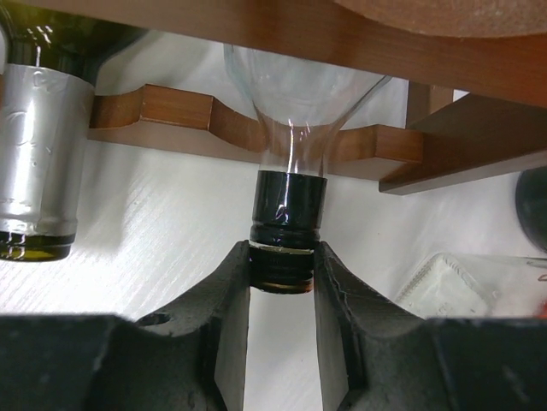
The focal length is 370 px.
* **point <95, 194> vs point <359, 294> farther:** Point <95, 194>
* **excess range of point <408, 228> relative to point <423, 169>:** 0.04 m
* **point <257, 303> depth estimate:** 0.18 m
* **point <135, 197> depth (from camera):** 0.18 m
